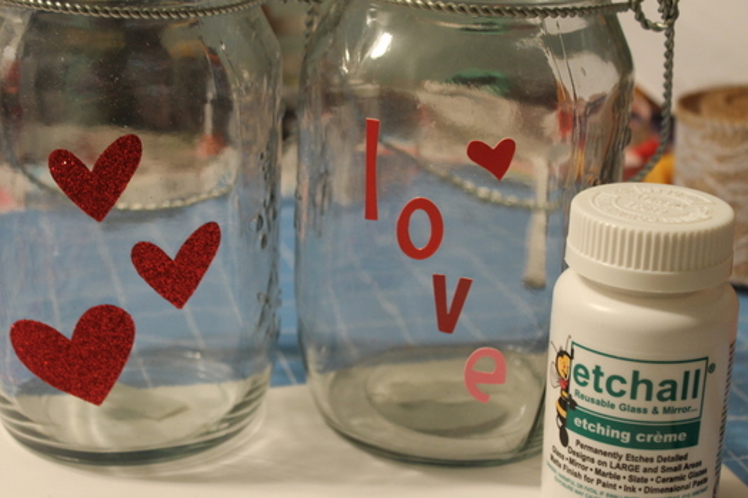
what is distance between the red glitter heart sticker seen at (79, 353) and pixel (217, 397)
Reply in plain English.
It comes to 5.3 cm.
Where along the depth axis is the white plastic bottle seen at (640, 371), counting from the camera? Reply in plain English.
44.2 cm from the camera.
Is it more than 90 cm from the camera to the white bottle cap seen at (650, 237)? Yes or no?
No
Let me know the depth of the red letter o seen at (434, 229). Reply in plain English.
Somewhere near 50.3 cm.
